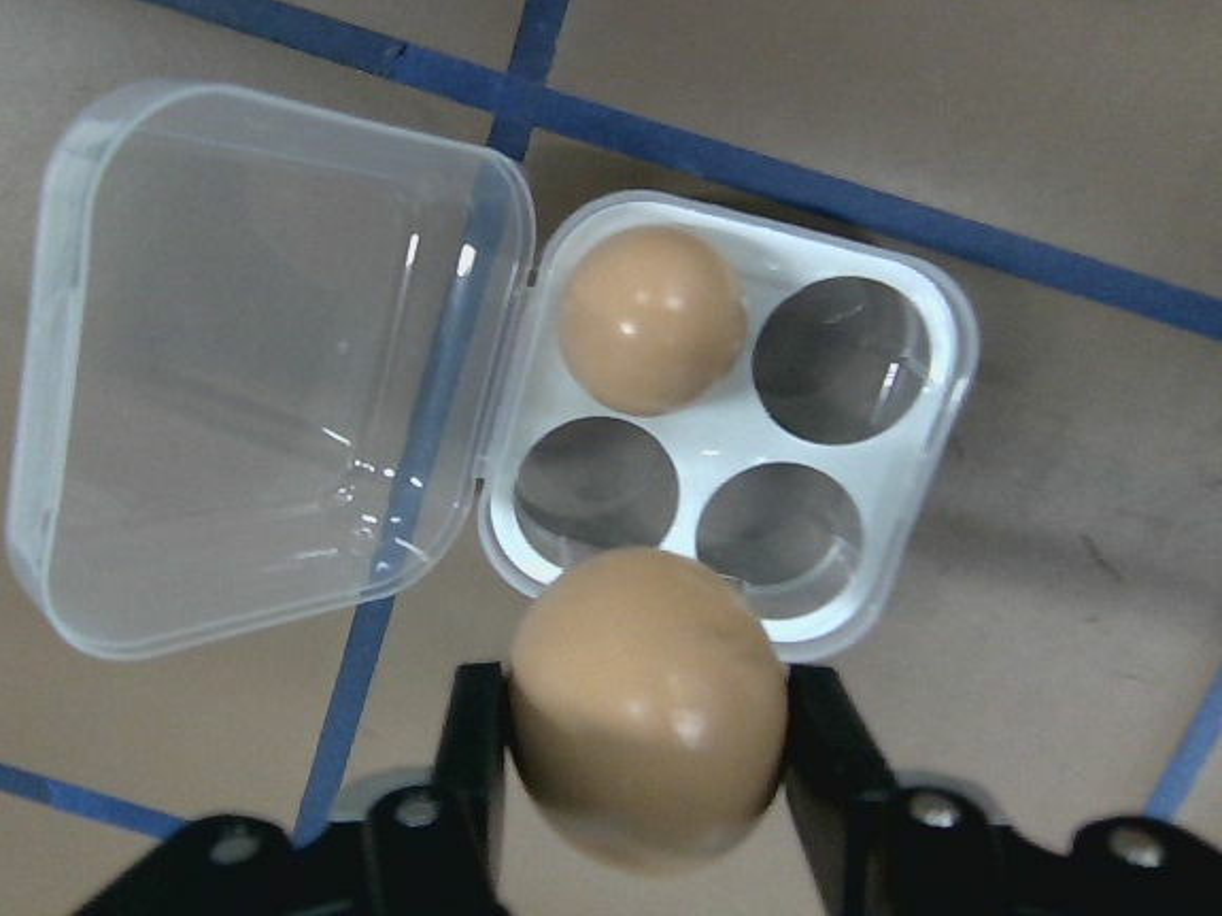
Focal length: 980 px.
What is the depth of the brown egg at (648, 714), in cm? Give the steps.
True size: about 4.7 cm
Opposite edges: (648, 549), (648, 874)
Apparent size = 874 - 549 = 325 px
Depth = focal length * true size / apparent size = 980 * 4.7 / 325 = 14.2 cm
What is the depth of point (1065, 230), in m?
0.25
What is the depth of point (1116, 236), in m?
0.25
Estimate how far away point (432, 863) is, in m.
0.10
